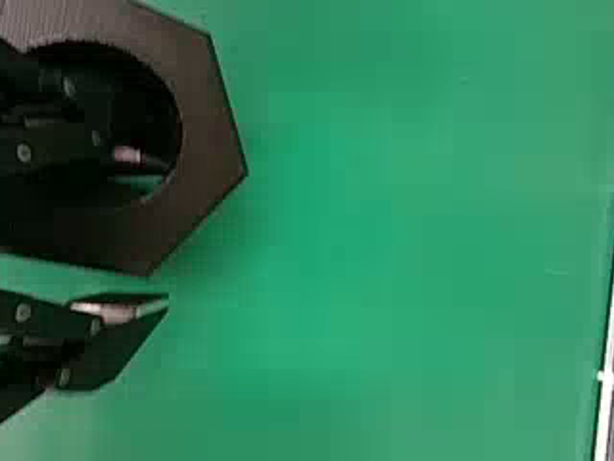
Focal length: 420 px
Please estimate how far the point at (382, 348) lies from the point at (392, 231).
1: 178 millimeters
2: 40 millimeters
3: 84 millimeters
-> 3
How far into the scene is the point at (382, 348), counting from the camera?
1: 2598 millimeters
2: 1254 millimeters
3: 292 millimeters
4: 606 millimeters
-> 3
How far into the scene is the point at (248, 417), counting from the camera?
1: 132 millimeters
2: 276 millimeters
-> 2
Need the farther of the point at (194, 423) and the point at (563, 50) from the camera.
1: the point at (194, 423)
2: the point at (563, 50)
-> 2
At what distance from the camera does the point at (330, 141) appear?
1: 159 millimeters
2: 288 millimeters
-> 2
